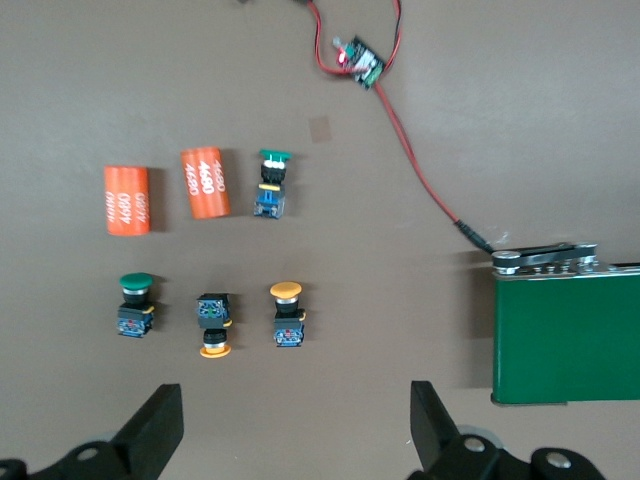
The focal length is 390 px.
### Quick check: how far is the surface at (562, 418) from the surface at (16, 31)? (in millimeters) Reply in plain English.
The vector from the surface at (562, 418) to the surface at (16, 31) has a length of 845 mm.

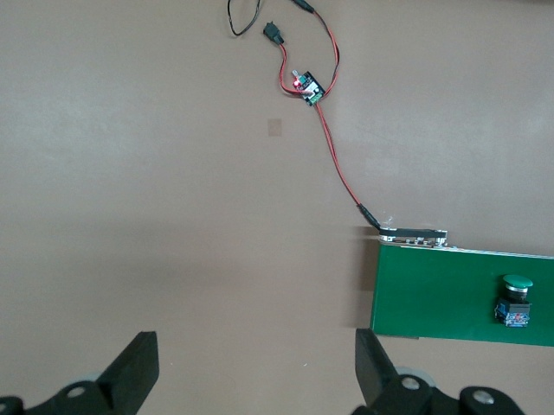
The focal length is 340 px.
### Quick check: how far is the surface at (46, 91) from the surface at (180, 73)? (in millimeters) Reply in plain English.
The vector from the surface at (46, 91) to the surface at (180, 73) has a length of 235 mm.

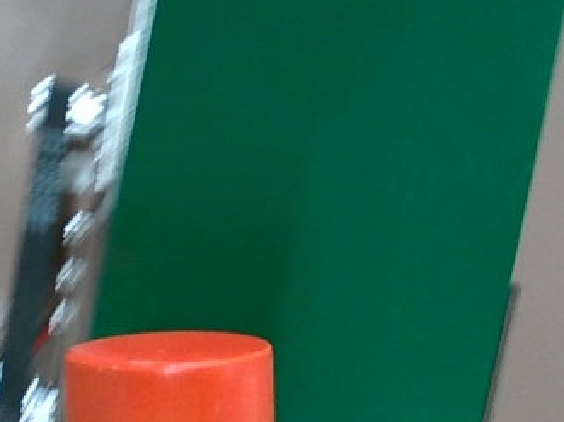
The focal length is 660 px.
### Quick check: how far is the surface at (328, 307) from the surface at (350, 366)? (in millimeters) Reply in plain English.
The vector from the surface at (328, 307) to the surface at (350, 366) has a length of 24 mm.

